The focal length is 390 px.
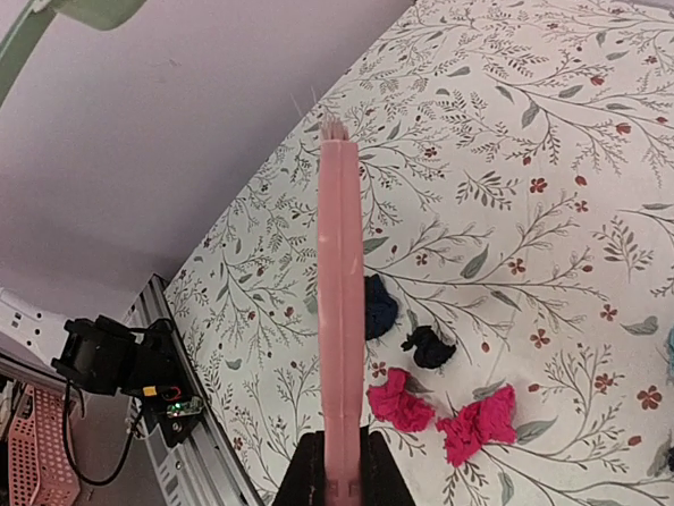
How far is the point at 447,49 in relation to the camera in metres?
0.468

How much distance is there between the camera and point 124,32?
1.406ft

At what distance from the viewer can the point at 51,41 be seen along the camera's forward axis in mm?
373

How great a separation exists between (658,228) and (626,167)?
0.064 meters

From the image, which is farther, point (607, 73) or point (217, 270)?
point (217, 270)

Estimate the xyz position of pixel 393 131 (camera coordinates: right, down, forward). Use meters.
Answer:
(0.067, -0.146, 0.445)

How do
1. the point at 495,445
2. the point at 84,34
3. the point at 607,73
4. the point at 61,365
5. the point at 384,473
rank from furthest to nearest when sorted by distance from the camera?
the point at 84,34 → the point at 61,365 → the point at 607,73 → the point at 495,445 → the point at 384,473

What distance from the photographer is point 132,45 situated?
445 mm

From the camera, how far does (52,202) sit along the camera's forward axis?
473mm

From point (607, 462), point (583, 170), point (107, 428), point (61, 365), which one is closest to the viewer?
point (607, 462)

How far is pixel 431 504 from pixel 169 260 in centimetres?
56.0

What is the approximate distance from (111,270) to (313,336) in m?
0.415

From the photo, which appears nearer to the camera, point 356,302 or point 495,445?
point 356,302

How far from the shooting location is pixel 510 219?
0.306m

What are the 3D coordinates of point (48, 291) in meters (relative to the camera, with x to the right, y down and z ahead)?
(-0.479, 0.064, 0.517)

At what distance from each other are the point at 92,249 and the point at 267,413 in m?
0.410

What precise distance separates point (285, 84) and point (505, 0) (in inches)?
15.02

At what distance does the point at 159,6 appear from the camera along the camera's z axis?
0.438 metres

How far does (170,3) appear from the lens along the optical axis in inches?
17.53

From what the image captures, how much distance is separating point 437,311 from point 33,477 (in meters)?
0.812

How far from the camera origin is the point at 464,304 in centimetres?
29.6

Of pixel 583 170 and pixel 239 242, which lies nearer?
pixel 583 170

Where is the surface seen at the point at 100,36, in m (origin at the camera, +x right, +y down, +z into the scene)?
(-0.331, -0.301, 0.412)
